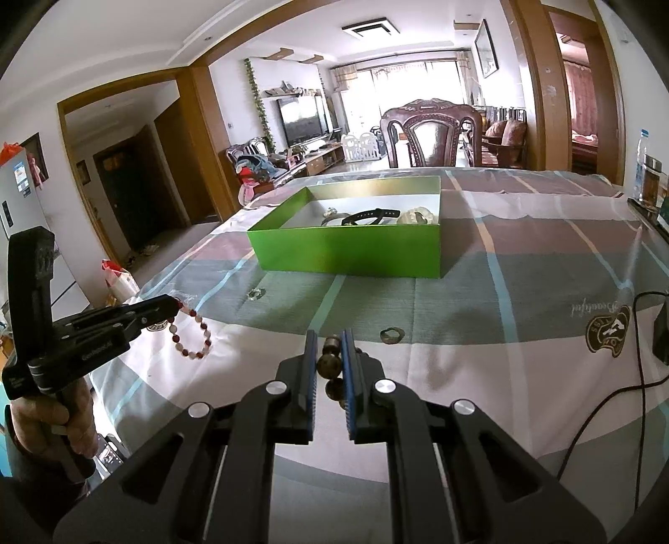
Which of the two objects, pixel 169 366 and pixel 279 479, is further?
pixel 169 366

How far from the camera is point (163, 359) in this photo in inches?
11.07

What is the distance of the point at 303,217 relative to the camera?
50.7cm

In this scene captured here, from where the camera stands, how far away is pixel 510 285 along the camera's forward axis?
0.252 metres

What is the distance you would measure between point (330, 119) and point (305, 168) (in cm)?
233.4

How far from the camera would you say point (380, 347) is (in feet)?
0.778

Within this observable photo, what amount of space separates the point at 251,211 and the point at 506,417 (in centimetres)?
73.1

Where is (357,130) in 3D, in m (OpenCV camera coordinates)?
(0.612, -3.281, 5.331)

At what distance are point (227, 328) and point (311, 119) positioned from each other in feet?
17.500

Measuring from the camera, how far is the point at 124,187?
3279 mm

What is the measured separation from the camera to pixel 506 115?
2.215m

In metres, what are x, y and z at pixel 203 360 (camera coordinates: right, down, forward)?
(-0.152, 0.106, 0.268)

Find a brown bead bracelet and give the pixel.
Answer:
(330, 364)

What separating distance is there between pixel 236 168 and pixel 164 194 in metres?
1.791

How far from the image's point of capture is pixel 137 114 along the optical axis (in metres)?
2.691

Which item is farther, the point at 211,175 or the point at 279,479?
the point at 211,175

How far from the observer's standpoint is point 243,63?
2909 millimetres

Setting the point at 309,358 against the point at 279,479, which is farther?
the point at 279,479
